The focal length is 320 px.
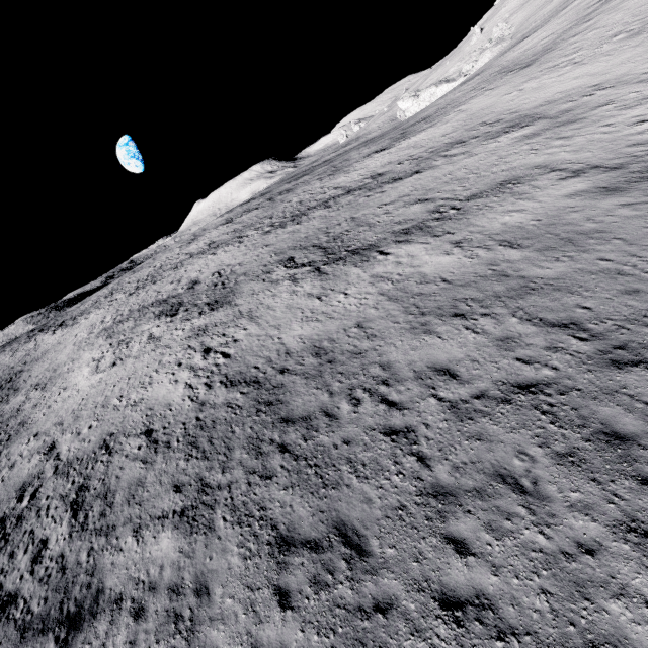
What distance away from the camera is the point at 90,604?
923 cm

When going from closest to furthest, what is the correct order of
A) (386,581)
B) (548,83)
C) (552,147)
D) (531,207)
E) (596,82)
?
(386,581), (531,207), (552,147), (596,82), (548,83)

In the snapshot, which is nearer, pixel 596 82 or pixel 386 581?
pixel 386 581

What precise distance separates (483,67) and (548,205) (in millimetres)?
65325

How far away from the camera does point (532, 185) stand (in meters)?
19.0

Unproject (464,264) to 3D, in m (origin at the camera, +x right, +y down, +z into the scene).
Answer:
(6.72, -2.84, 15.52)

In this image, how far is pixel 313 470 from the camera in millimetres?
9812

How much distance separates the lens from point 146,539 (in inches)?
404

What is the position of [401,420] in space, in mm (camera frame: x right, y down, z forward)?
(2394, 2989, 10016)

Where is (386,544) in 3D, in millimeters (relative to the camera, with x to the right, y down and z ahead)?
(1441, 5098, 7500)

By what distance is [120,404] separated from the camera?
18.6 m

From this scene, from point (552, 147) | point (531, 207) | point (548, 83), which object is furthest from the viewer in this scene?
point (548, 83)

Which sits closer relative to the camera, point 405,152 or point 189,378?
point 189,378

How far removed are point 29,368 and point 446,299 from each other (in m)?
51.2

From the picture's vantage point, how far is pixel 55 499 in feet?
45.9

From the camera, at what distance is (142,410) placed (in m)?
16.9

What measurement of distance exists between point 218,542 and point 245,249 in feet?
102

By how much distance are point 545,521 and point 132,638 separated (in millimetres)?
10151

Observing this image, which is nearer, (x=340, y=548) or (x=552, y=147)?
(x=340, y=548)

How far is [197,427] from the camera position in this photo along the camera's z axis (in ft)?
44.9

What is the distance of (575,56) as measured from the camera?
110 feet

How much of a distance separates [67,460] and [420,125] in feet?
184

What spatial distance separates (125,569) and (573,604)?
11343mm
